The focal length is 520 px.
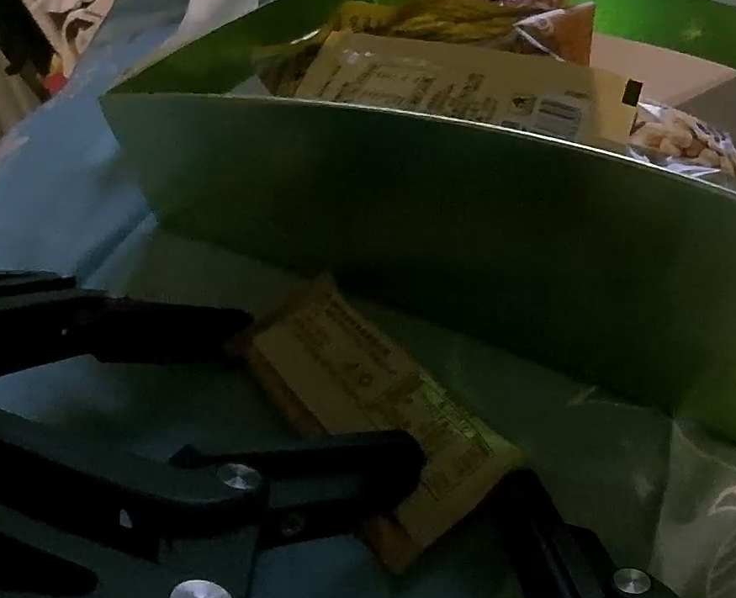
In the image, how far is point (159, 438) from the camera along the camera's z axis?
13.9 centimetres

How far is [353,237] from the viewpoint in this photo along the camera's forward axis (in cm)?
14.7

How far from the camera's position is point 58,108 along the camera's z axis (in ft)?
1.33

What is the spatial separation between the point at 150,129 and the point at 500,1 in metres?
0.15

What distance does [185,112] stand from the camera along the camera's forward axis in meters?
0.15

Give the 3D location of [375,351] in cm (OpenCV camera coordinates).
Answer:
(0.2, 1.3, 13.4)

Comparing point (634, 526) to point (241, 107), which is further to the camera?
point (241, 107)

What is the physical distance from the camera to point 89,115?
1.188ft

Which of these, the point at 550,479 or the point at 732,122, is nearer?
the point at 550,479

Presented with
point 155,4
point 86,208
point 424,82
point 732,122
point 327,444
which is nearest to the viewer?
point 327,444

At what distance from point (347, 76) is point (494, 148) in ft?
0.32

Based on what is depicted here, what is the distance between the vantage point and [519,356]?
139 millimetres

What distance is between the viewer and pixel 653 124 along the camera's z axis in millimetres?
146

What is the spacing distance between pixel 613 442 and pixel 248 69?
0.23m

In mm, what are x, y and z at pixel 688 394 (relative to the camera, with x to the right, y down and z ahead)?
(78, 22, 109)

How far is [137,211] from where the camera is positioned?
236mm

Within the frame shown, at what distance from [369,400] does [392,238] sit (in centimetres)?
4.3

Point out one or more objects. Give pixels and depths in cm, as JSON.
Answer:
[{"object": "bar", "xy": [367, 378], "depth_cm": 13.0}, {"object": "box", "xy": [510, 259], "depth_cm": 11.7}]
